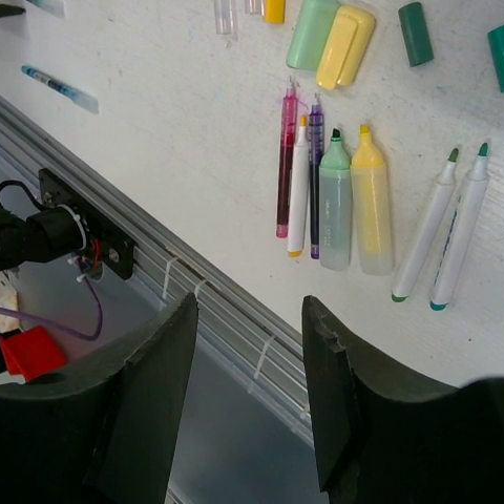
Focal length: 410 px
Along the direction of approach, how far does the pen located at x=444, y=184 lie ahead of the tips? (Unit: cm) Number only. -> 10.6
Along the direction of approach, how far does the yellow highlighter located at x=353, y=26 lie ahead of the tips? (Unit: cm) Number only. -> 16.4
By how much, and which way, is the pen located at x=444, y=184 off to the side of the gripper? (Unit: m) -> 0.112 to the right
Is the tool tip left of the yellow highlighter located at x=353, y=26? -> Yes.
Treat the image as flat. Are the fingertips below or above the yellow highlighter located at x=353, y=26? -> Below.
